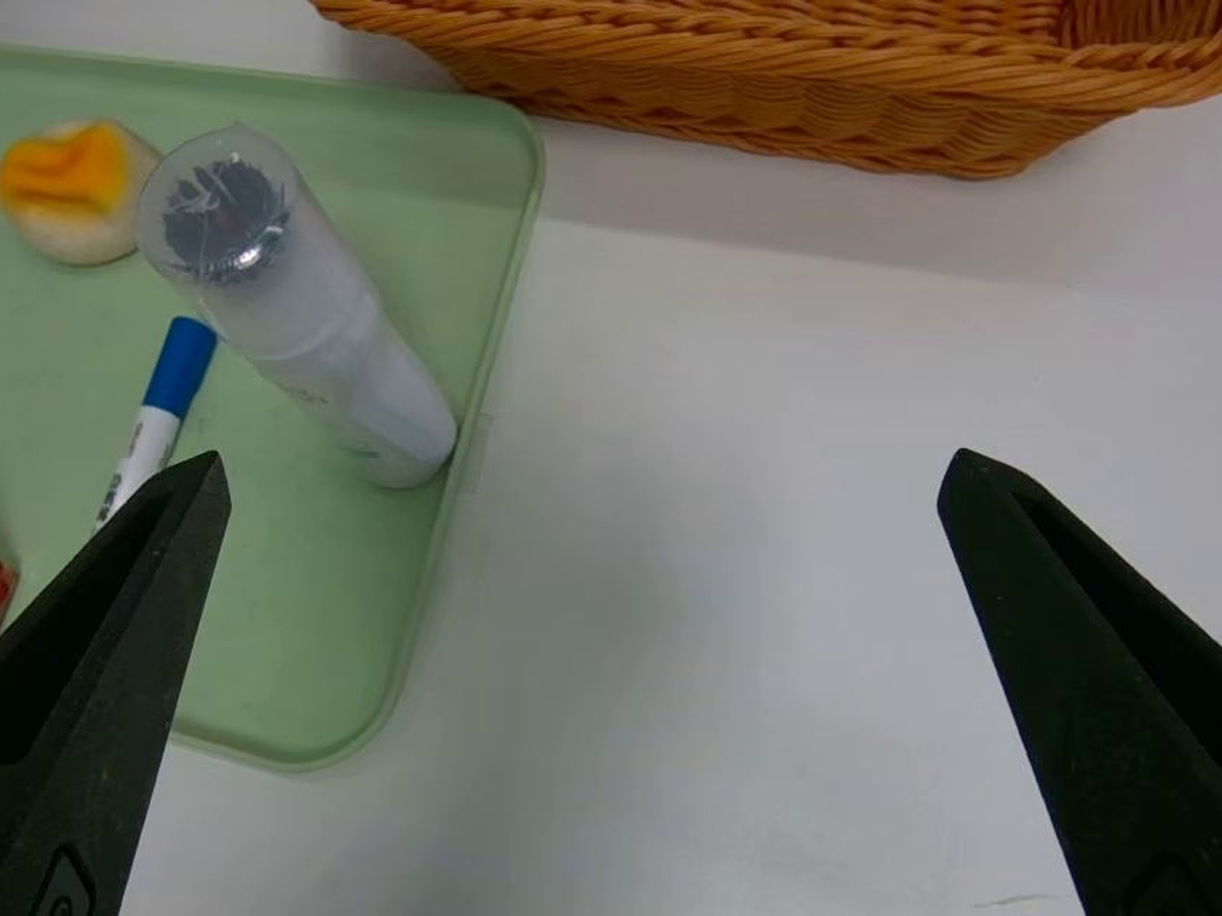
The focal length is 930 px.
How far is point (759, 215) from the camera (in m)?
0.352
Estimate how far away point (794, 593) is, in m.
0.309
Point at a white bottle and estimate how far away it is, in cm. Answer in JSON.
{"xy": [242, 241], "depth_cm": 19.7}
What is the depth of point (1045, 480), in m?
0.308
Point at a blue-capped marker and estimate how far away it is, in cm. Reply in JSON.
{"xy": [179, 374], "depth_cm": 35.3}
